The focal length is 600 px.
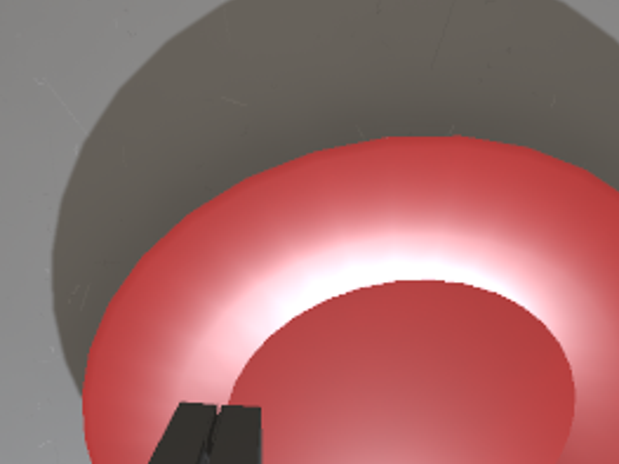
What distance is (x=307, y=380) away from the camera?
7.98 inches

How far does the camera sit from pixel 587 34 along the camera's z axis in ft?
0.541

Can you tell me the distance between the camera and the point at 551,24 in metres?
0.164

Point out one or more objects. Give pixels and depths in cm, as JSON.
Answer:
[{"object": "plate", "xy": [413, 373], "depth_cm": 20.1}]

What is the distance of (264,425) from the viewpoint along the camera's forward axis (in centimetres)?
21.0

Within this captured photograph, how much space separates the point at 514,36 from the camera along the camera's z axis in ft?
0.545

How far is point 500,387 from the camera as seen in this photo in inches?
8.02
